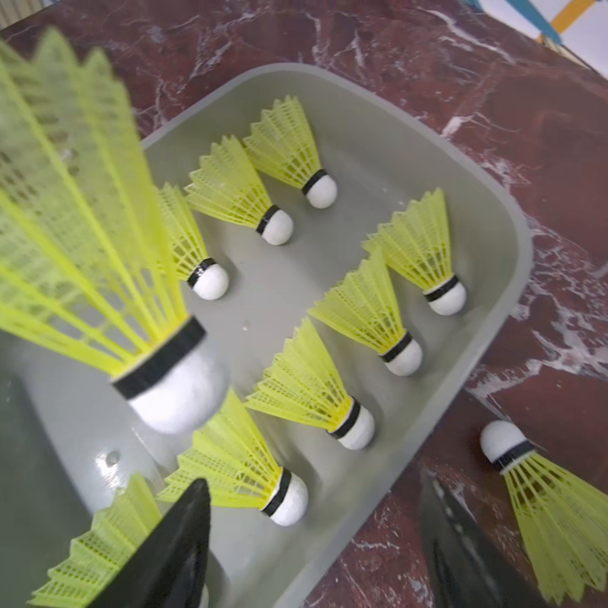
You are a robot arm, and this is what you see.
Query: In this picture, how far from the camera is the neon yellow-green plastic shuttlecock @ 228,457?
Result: approximately 7.2 in
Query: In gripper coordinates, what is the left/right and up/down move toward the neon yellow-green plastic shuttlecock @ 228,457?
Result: 1.8 in left, then 2.5 in down
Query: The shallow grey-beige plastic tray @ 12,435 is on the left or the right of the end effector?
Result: left
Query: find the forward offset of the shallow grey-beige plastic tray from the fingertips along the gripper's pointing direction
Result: approximately 3.9 in
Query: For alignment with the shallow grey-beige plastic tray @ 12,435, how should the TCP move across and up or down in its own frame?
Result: 7.9 in left, then 3.5 in down
